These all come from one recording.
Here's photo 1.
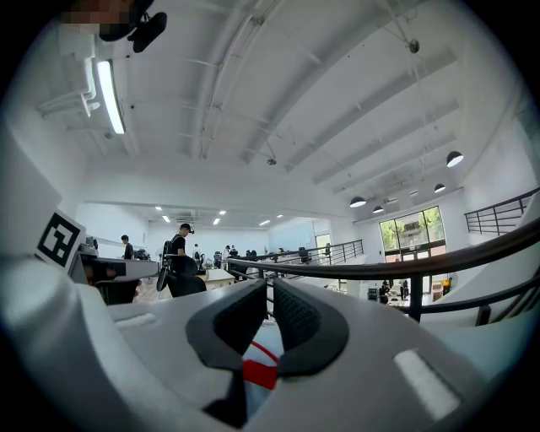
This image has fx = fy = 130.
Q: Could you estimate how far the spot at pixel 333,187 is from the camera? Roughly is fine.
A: 5.5 m
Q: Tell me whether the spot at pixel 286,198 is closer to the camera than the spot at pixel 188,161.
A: No
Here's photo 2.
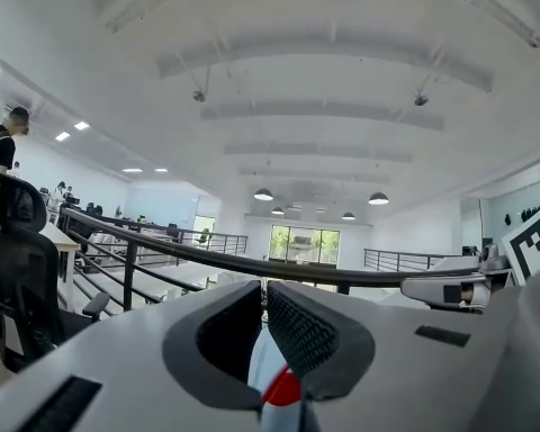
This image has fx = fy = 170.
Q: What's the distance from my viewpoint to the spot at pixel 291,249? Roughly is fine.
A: 7.7 m
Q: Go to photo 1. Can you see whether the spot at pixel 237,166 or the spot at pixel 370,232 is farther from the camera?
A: The spot at pixel 370,232
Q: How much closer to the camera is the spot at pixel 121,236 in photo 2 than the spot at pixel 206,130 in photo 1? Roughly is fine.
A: 1.1 m
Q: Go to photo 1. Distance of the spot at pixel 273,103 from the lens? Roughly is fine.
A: 2.0 m
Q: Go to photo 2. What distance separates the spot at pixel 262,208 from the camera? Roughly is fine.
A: 8.0 m
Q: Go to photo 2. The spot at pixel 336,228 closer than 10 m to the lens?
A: Yes
